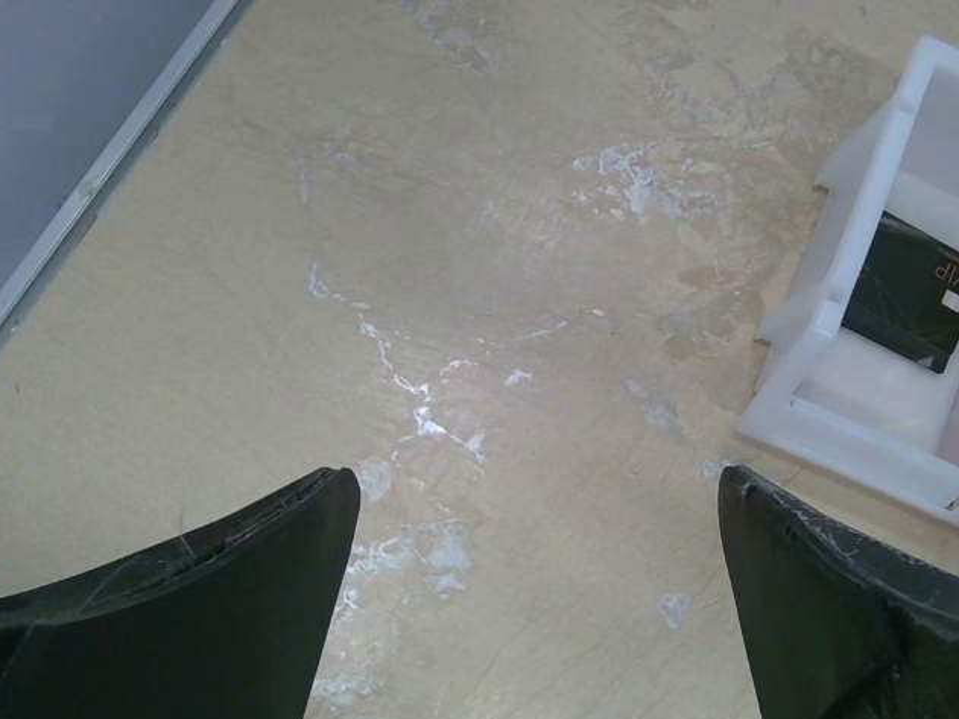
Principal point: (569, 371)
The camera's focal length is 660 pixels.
**Question:** If the gripper's fingertips are the origin and the axes are the camera's (x forward, y left, z up), what are the black card's coordinates in inches?
**Answer:** [7.4, -7.5, 2.7]

